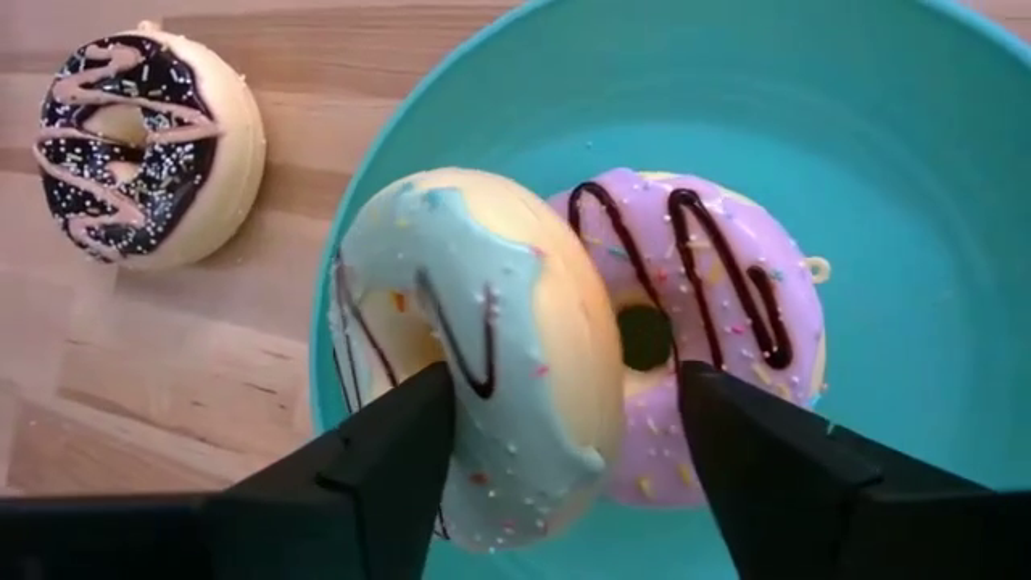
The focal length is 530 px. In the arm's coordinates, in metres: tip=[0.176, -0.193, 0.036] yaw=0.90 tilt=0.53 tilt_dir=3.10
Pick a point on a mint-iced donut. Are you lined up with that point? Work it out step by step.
Mint-iced donut: at (482, 323)
Where the gripper would land: (575, 381)
Gap right in the picture ≈ -0.011 m
Gap up in the picture ≈ 0.013 m
Picture right, in the arm's axes = (cos(yaw), sin(yaw)) = (cos(0.90), sin(0.90)) = (0.622, 0.783)
Picture up, in the arm's axes = (-sin(yaw), cos(yaw)) = (-0.783, 0.622)
Move = gap right × picture right + gap up × picture up = -0.011 × (0.622, 0.783) + 0.013 × (-0.783, 0.622) = (-0.017, -0.001) m
Target = tip + move = (0.176, -0.193) + (-0.017, -0.001) = (0.159, -0.194) m
Distance to move = √((-0.017)² + (-0.001)²) = 0.017 m
Lined up (within 0.02 m)? 0.017 < 0.02, so yes
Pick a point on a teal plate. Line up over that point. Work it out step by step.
Teal plate: at (902, 192)
Where the gripper would land: (575, 381)
Gap right in the picture ≈ 0.073 m
Gap up in the picture ≈ 0.045 m
Picture right, in the arm's axes = (cos(yaw), sin(yaw)) = (cos(0.90), sin(0.90)) = (0.622, 0.783)
Picture up, in the arm's axes = (-sin(yaw), cos(yaw)) = (-0.783, 0.622)
Move = gap right × picture right + gap up × picture up = 0.073 × (0.622, 0.783) + 0.045 × (-0.783, 0.622) = (0.010, 0.085) m
Target = tip + move = (0.176, -0.193) + (0.010, 0.085) = (0.186, -0.108) m
Distance to move = √(0.010² + 0.085²) = 0.086 m
Lined up before the move (within 0.02 m)? 0.086 ≥ 0.02, so no
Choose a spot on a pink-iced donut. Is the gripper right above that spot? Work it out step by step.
Pink-iced donut: at (727, 290)
Where the gripper would land: (575, 381)
Gap right in the picture ≈ 0.031 m
Gap up in the picture ≈ 0.019 m
Picture right, in the arm's axes = (cos(yaw), sin(yaw)) = (cos(0.90), sin(0.90)) = (0.622, 0.783)
Picture up, in the arm's axes = (-sin(yaw), cos(yaw)) = (-0.783, 0.622)
Move = gap right × picture right + gap up × picture up = 0.031 × (0.622, 0.783) + 0.019 × (-0.783, 0.622) = (0.004, 0.036) m
Target = tip + move = (0.176, -0.193) + (0.004, 0.036) = (0.180, -0.157) m
Distance to move = √(0.004² + 0.036²) = 0.036 m
Lined up (within 0.02 m)? 0.036 ≥ 0.02, so no
